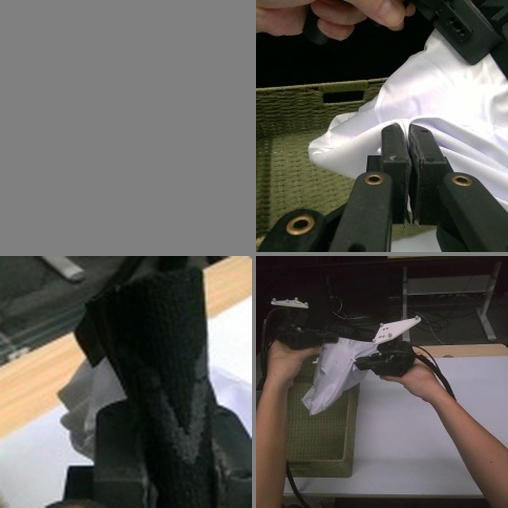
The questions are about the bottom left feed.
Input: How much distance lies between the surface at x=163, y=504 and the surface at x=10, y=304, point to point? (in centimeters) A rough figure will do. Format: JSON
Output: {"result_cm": 163}
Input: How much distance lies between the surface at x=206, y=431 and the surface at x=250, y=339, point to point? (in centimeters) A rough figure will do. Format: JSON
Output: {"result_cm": 54}
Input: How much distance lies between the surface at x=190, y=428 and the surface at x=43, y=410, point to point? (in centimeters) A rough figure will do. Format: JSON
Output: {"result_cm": 44}
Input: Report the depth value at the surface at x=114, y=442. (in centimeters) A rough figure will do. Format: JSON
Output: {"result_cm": 9}
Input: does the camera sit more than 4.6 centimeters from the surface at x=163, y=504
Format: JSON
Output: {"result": true}
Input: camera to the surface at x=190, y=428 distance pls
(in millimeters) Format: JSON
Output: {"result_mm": 80}
